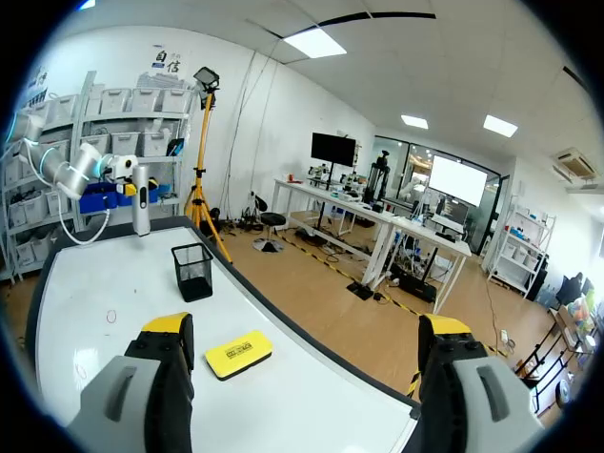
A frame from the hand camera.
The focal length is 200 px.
Question: ok so the point at (439, 285) and the point at (353, 75), which one is further away from the camera in this shot
Options: the point at (353, 75) | the point at (439, 285)
Answer: the point at (353, 75)

Question: Pick the nearer of the point at (254, 90) and the point at (378, 374).
Options: the point at (378, 374) | the point at (254, 90)
Answer: the point at (378, 374)

Question: Depth ordering question: the point at (332, 258) in front of the point at (434, 302) relative to the camera?
Options: No | Yes
Answer: No

